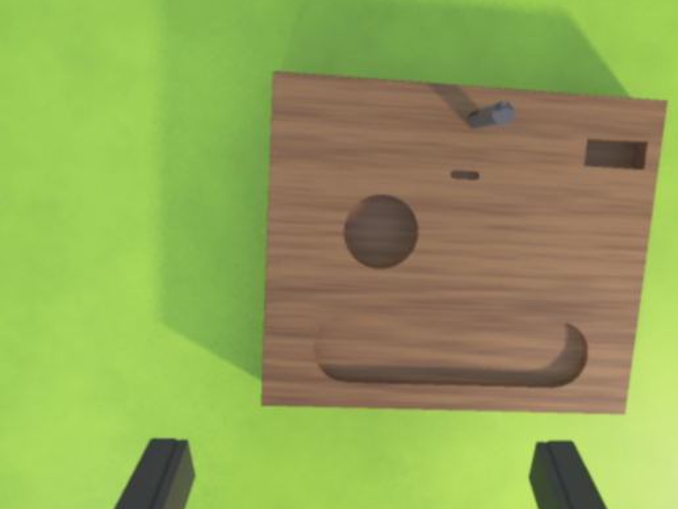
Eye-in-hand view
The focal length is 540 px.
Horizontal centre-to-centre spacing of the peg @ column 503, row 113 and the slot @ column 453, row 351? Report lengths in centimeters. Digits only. 11
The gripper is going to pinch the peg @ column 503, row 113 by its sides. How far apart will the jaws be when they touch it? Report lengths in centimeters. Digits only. 1
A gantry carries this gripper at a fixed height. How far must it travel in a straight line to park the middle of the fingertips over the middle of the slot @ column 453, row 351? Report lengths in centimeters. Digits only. 6
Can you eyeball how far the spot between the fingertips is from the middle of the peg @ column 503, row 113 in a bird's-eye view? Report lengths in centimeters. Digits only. 10
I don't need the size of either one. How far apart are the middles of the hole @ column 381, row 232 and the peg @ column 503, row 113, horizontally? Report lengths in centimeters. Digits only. 7
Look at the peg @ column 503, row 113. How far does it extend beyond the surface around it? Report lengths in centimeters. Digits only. 4
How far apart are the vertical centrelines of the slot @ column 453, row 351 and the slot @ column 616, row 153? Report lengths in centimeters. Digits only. 12
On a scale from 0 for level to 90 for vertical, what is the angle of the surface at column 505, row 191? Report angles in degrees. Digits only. 0
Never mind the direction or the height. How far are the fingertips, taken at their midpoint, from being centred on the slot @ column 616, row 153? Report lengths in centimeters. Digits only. 15
